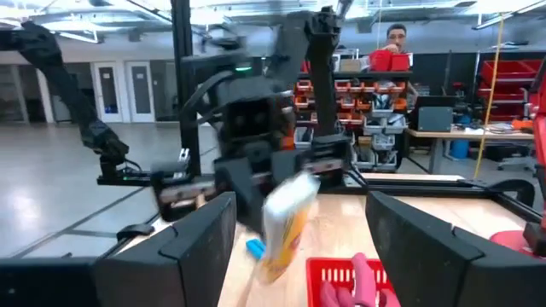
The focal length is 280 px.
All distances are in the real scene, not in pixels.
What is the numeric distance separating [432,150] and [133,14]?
4.75 m

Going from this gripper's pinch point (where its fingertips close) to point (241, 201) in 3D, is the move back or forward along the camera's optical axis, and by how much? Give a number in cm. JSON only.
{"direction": "forward", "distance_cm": 9.6}

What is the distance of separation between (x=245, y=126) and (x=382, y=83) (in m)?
2.08

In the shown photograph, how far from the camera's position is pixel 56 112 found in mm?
4789

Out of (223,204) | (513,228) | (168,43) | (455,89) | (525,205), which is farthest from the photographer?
(168,43)

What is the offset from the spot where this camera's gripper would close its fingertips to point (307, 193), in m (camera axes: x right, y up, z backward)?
(0.009, -0.003, -0.047)

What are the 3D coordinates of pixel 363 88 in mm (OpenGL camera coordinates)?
(679, 505, -2090)

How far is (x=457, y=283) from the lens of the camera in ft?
0.20

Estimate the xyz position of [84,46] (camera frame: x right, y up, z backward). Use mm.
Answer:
(-3159, 1811, -4563)

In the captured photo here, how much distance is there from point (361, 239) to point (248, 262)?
0.20 m

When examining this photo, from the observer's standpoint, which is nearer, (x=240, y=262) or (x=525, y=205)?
(x=240, y=262)

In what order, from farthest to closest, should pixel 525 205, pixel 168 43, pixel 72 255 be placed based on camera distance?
1. pixel 168 43
2. pixel 72 255
3. pixel 525 205

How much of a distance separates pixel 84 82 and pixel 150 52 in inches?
49.80

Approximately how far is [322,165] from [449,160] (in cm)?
420.3

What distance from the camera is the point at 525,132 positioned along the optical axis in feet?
6.52

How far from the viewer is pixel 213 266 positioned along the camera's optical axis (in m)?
0.08

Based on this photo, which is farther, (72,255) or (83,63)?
(83,63)

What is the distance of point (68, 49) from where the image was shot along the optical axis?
14.965 feet

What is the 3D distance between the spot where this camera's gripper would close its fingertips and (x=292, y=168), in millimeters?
124

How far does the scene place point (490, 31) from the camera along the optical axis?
13.466ft

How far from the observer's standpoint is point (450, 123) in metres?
2.00

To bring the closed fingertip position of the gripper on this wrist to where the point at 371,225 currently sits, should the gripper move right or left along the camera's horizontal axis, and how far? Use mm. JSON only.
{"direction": "right", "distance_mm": 25}

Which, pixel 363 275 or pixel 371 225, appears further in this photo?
pixel 363 275

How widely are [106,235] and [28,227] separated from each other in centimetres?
72.3

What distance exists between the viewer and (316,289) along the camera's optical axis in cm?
30.4

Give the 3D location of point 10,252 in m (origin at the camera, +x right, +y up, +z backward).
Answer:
(-1.765, -0.659, -1.835)

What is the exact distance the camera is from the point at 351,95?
7.058 ft
